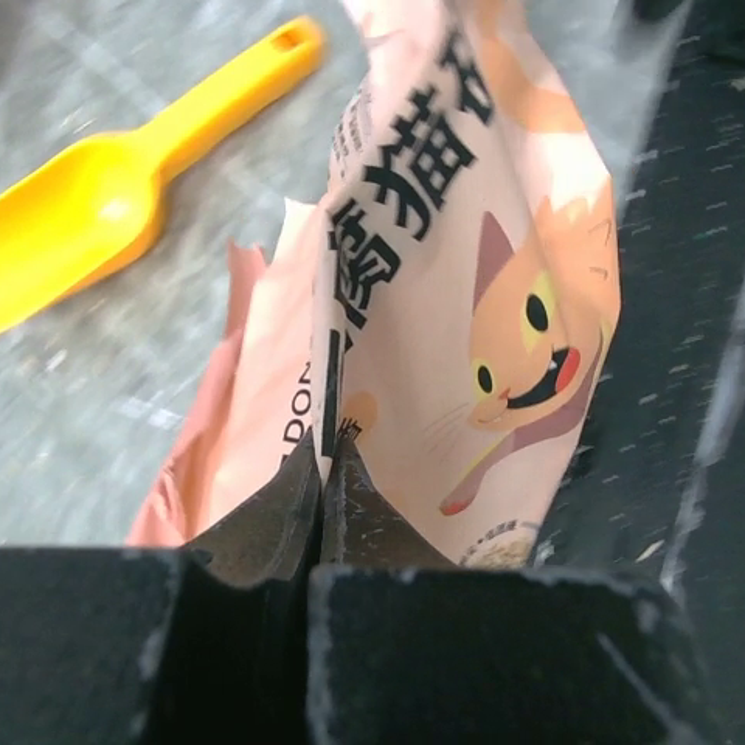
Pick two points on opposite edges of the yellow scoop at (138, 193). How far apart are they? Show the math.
Real span ≈ 5.1 cm
Opposite edges: (99, 135), (161, 228)
Span in the image = sqrt((161 - 99)^2 + (228 - 135)^2) = 112 px
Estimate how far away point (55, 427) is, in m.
0.321
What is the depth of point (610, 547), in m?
0.272
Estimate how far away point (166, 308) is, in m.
0.322
